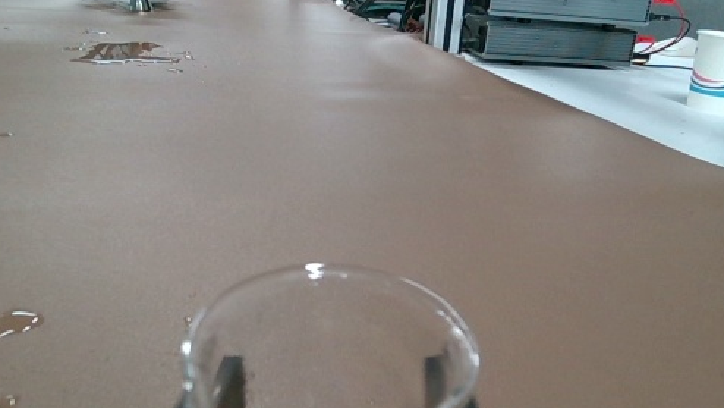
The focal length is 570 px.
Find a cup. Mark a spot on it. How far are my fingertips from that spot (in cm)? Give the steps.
Where the fingertips would meet: at (336, 379), depth ≈ 16.4 cm
Cup: at (330, 374), depth ≈ 18.2 cm
Forward = object depth − fingertip depth = 18.2 − 16.4 = 1.8 cm
Right of the fingertips ≈ -0.3 cm
Down from the fingertips ≈ 0.5 cm
Straight-line distance = √(forward² + right² + down²) = √(1.8² + (-0.3)² + 0.5²) = 1.9 cm
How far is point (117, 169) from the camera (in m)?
0.322
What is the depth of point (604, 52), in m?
0.866
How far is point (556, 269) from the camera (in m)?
0.252
